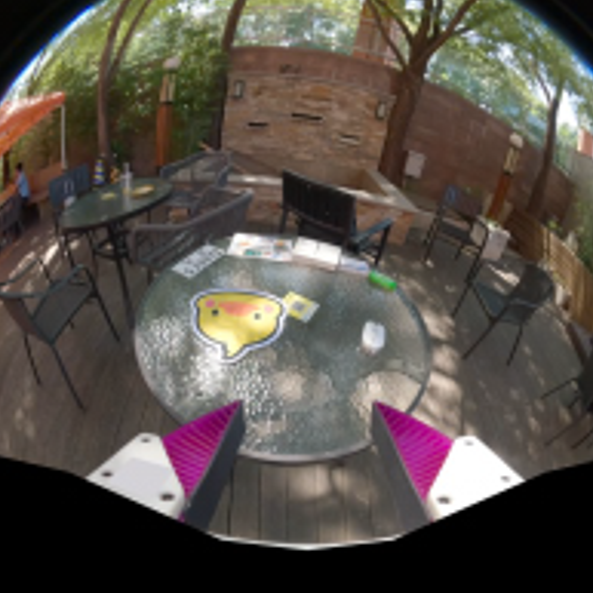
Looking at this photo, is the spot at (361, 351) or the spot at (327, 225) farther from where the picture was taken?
The spot at (327, 225).

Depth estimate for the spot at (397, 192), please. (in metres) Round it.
3.1 m.

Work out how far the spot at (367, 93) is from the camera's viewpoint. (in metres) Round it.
3.2 m.

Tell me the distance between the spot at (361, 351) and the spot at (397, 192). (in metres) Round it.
3.1 m.

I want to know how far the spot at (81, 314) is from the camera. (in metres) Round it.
1.4 m.

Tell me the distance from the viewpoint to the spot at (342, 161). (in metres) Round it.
3.9 m.

